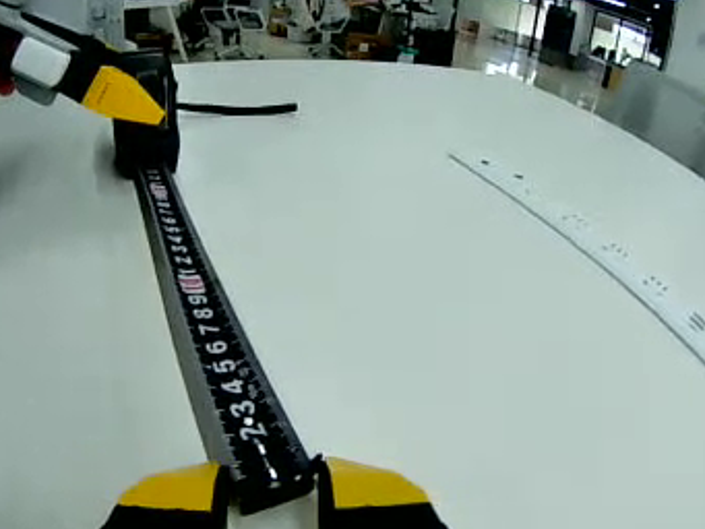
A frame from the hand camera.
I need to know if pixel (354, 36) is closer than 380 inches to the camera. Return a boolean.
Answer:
True
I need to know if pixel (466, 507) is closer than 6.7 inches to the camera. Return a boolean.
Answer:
True
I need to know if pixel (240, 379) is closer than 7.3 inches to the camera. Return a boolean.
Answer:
True
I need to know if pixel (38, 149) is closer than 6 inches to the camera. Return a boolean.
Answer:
False
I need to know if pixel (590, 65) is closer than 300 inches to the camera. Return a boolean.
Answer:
True
